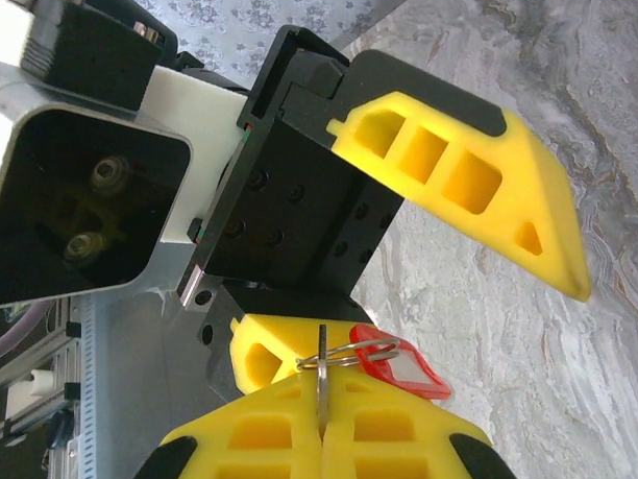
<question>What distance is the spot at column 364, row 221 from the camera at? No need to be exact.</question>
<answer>151 mm</answer>
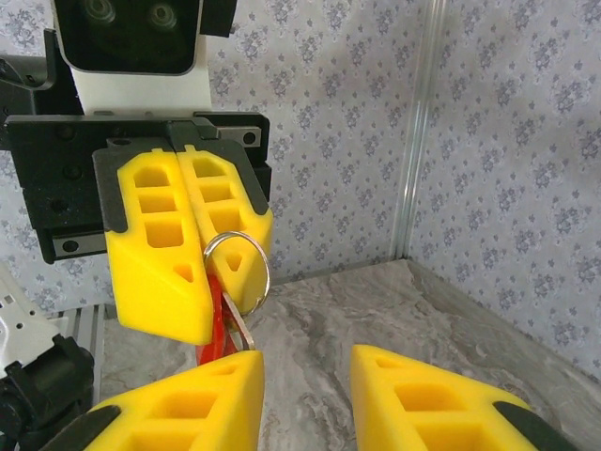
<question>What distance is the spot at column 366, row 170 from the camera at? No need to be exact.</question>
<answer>886 mm</answer>
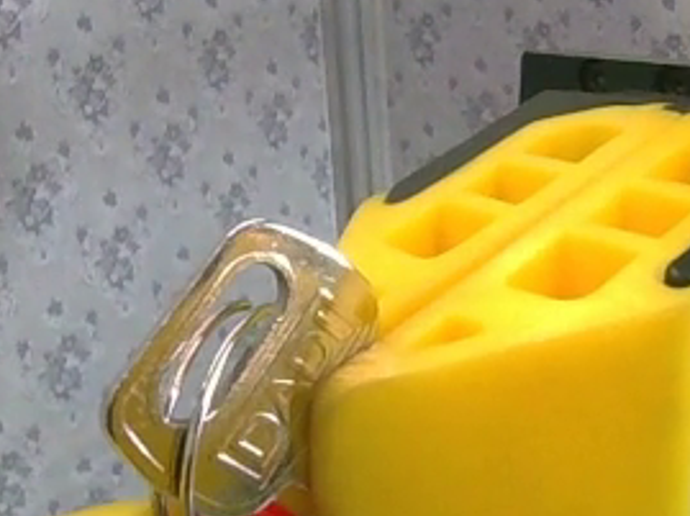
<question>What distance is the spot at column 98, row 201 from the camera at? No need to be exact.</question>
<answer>781 mm</answer>
